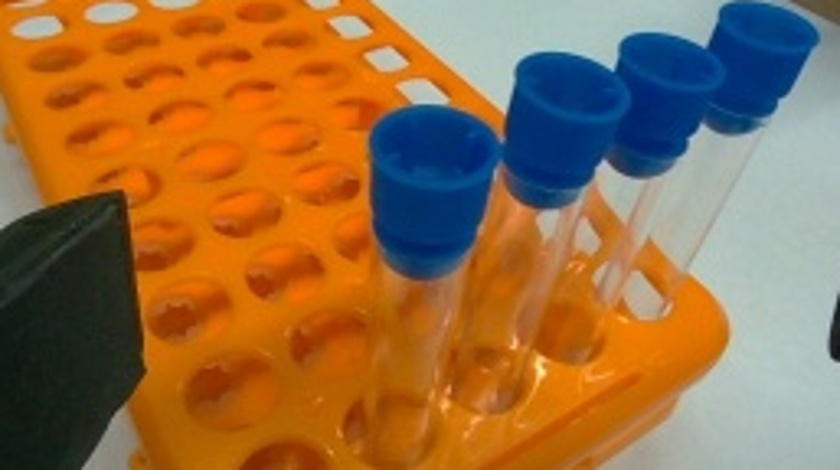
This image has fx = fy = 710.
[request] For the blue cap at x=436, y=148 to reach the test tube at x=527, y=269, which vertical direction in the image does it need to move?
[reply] down
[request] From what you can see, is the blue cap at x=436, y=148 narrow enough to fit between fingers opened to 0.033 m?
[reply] yes
